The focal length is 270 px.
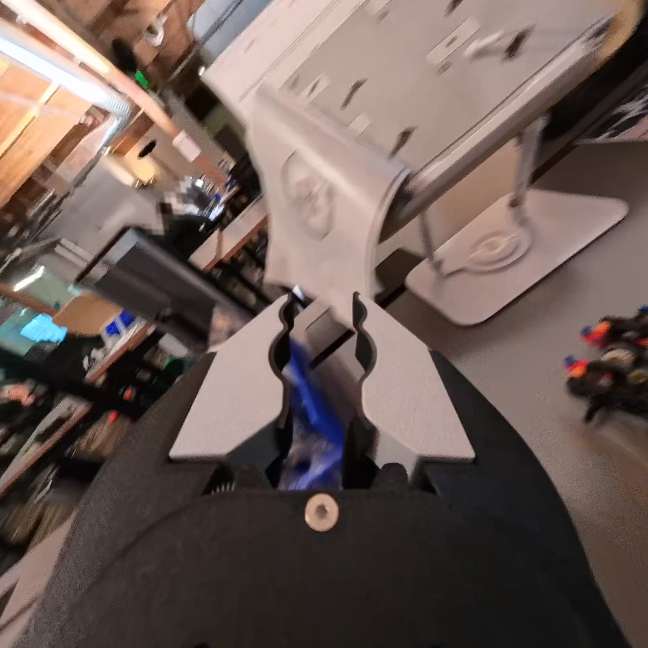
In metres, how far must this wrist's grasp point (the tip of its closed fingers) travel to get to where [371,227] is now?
0.111

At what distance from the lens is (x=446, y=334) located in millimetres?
352

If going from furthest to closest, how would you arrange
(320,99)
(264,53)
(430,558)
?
(264,53) → (320,99) → (430,558)

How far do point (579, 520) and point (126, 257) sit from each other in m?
0.703

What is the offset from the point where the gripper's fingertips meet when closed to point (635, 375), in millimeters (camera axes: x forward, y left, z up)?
(47, -228, -53)

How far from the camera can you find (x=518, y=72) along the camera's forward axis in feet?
0.820

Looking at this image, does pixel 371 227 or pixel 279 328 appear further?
pixel 371 227

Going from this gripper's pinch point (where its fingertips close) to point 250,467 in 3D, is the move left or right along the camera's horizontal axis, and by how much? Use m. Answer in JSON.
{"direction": "left", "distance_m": 0.016}

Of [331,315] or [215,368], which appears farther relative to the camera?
[331,315]

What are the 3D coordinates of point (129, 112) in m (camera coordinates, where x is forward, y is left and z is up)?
(4.824, 3.446, 3.758)

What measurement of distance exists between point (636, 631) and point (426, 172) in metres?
0.344

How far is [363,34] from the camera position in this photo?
28.8cm

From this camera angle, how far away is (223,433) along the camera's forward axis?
0.067 metres

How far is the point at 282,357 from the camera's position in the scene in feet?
0.342

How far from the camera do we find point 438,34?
0.885 ft

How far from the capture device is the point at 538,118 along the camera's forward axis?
0.278 metres

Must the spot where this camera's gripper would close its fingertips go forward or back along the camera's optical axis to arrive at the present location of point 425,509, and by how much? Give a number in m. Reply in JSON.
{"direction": "back", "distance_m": 0.102}

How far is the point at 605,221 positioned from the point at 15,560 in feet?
15.782

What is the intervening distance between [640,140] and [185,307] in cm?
79.9

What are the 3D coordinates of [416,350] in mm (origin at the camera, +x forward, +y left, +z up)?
(94, -32, -9)

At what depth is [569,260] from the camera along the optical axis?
31.2 cm

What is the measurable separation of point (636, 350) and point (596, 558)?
6.07 inches

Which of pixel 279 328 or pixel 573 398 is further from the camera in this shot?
pixel 573 398

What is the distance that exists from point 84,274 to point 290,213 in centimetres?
52.3

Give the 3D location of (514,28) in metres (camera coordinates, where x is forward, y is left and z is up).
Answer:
(0.254, -0.178, 0.276)

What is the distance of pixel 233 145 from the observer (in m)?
3.782

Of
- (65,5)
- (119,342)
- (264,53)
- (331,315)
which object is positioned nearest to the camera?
(264,53)
